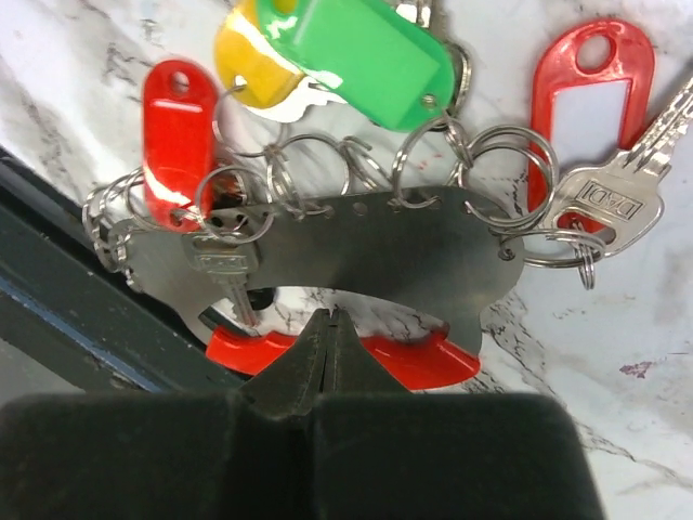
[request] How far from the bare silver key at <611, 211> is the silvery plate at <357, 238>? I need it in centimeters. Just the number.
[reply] 6.6
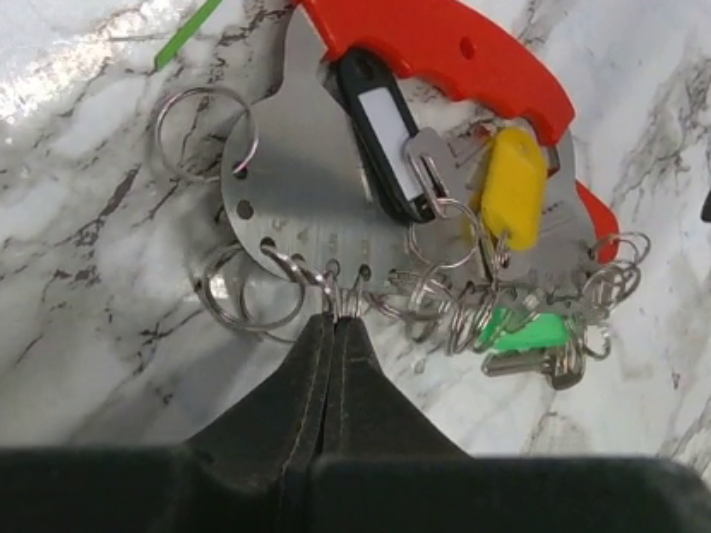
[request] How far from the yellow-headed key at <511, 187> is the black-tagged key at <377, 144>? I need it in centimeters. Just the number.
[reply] 5.3
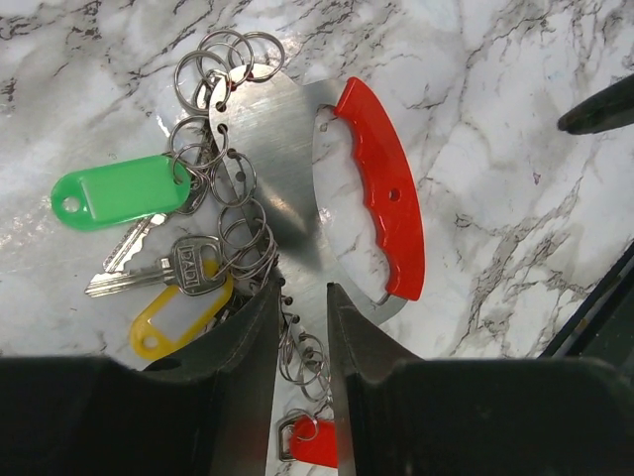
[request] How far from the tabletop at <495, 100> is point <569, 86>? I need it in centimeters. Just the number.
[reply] 7.0
